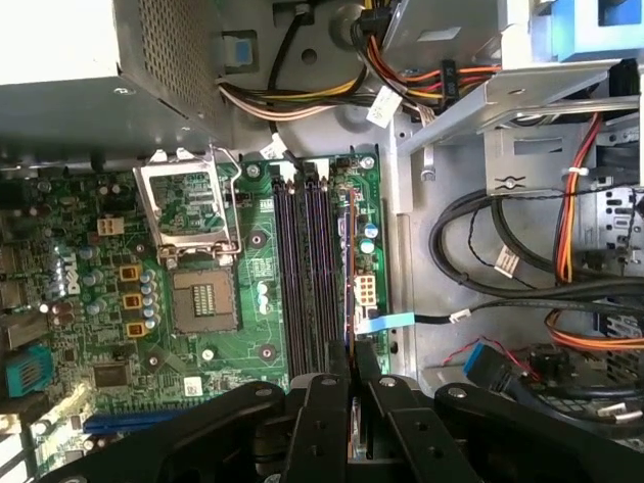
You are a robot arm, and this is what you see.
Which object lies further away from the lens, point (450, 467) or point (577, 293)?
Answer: point (577, 293)
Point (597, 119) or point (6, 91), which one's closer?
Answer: point (6, 91)
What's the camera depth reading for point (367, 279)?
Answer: roughly 10.0 inches
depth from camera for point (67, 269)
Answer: roughly 10.2 inches
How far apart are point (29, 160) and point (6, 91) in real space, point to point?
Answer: roughly 6.0 inches
